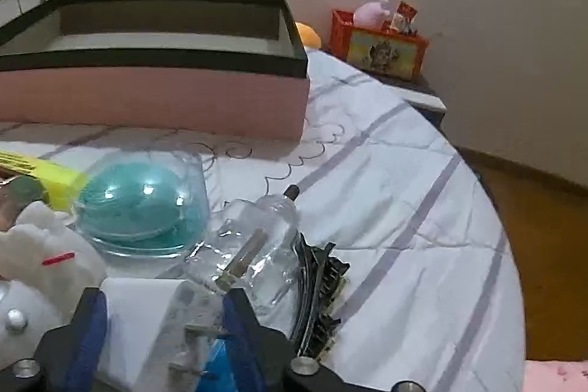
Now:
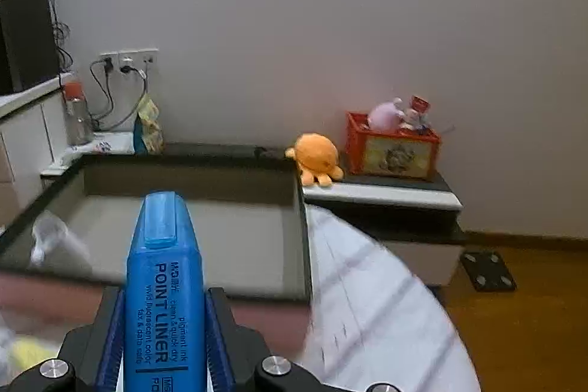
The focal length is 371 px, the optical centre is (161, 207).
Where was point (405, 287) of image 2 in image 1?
[399, 108]
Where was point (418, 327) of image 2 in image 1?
[419, 141]
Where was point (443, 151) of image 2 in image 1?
[428, 56]
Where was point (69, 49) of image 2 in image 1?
out of view
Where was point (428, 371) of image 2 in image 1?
[439, 175]
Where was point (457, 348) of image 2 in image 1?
[464, 164]
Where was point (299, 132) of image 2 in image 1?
hidden
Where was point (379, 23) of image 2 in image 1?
out of view
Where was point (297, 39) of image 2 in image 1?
out of view
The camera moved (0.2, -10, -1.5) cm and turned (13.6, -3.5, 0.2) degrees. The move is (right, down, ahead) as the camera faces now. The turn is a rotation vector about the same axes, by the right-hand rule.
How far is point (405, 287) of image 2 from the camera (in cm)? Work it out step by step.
Same point in image 1: (399, 108)
Lens distortion: too large to triangulate
Estimated depth ≈ 28.6 cm
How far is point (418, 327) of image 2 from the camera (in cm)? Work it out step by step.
Same point in image 1: (419, 141)
Lens distortion: too large to triangulate
Estimated depth ≈ 24.4 cm
